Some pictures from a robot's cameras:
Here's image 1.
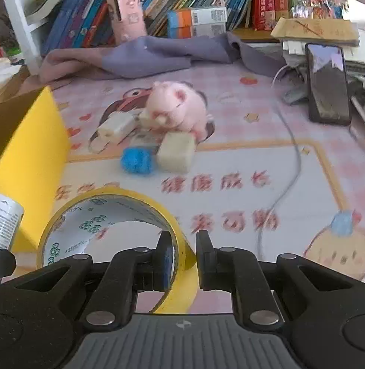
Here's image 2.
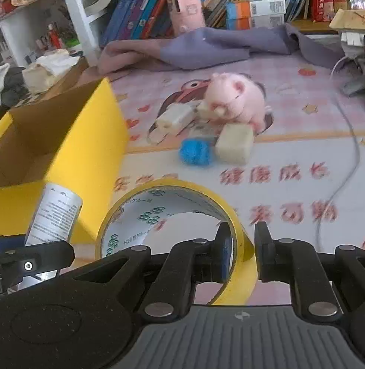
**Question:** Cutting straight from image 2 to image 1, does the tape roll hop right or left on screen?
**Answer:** left

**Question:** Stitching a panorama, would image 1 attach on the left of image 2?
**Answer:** no

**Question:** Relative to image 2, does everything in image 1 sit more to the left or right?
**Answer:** left

